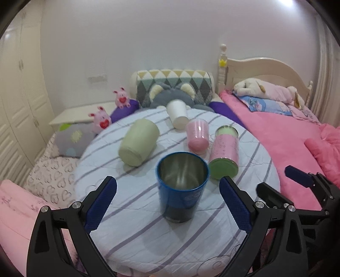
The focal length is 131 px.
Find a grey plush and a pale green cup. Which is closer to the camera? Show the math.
Grey plush: at (171, 96), depth ≈ 93.1 cm
Pale green cup: at (139, 144), depth ≈ 27.5 cm
Compare the depths: 27.5 < 93.1
Closer to the camera: pale green cup
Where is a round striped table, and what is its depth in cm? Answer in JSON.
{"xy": [148, 240], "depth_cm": 16.0}
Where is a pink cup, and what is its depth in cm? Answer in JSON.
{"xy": [197, 136], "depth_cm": 30.3}
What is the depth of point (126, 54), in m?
1.008
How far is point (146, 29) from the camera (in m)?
0.859
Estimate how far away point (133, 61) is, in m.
1.056
